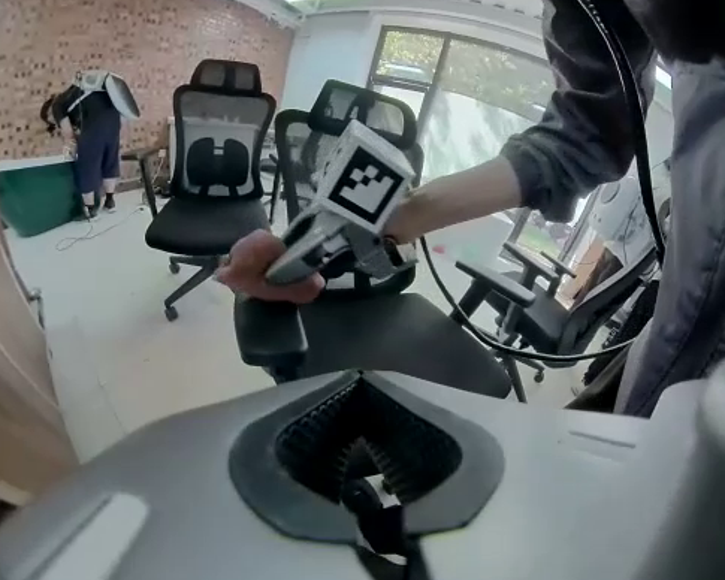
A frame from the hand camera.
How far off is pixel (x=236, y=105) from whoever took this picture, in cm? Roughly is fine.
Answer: ~81 cm
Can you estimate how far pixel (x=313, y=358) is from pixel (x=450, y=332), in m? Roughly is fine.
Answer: ~0.39 m
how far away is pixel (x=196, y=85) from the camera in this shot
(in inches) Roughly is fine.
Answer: ~26 in
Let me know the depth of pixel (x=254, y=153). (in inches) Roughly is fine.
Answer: ~38 in
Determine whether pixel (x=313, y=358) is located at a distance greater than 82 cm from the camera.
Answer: No
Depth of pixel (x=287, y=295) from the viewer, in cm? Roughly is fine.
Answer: ~28 cm
